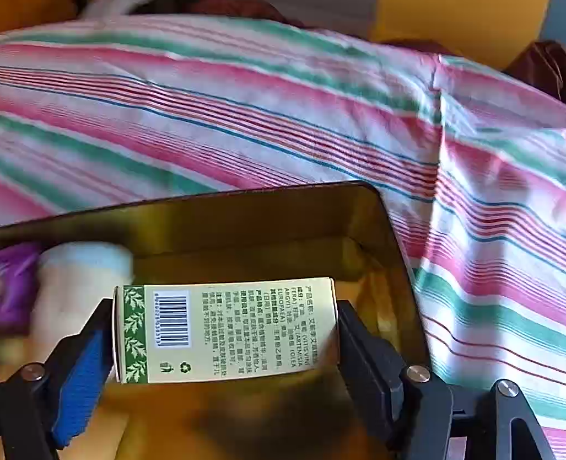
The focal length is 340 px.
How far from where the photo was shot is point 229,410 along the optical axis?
154 millimetres

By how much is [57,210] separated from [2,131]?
0.155m

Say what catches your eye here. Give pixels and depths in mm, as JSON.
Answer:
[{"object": "small box", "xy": [226, 332], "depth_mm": 100}]

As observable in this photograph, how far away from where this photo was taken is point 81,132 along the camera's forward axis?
240 mm

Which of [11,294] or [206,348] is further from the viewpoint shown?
[11,294]

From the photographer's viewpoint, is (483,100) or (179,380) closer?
(179,380)

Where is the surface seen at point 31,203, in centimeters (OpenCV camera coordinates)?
(-19.5, -1.9, 21.0)

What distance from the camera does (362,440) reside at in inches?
5.76

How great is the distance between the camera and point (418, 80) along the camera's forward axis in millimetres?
269

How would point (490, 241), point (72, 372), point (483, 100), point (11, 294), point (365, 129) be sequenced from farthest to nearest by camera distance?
point (483, 100)
point (365, 129)
point (490, 241)
point (11, 294)
point (72, 372)

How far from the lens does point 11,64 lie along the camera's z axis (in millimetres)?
308

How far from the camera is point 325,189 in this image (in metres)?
0.152

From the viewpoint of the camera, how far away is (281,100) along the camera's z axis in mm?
250

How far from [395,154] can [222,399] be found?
0.617 ft

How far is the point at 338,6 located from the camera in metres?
0.642

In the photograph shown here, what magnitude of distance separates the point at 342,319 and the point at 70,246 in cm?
13.8

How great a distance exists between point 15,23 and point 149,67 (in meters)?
0.756

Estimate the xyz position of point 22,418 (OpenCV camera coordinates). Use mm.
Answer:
(-52, 42, 47)
